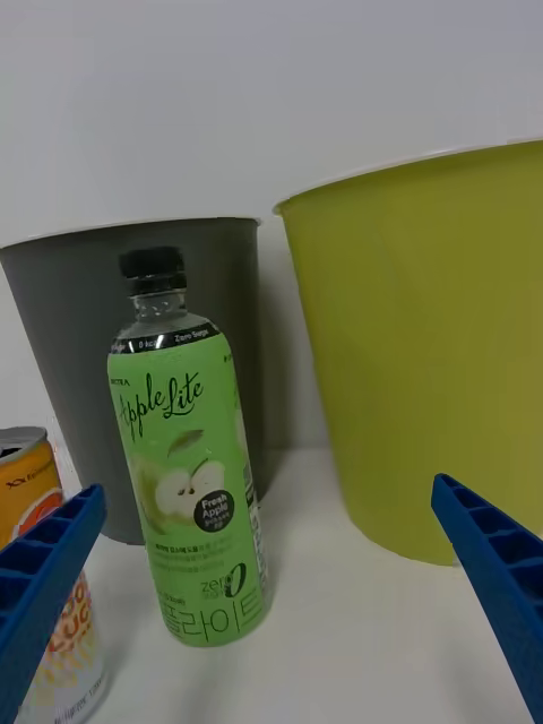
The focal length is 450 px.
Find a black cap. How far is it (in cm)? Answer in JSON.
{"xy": [153, 269], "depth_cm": 20.6}
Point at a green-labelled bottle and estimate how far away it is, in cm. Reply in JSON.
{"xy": [174, 390], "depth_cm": 20.1}
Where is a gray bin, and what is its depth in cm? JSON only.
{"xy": [70, 302], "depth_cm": 27.0}
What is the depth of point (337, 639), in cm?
22.6
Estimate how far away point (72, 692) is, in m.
0.20
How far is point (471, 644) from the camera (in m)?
0.21
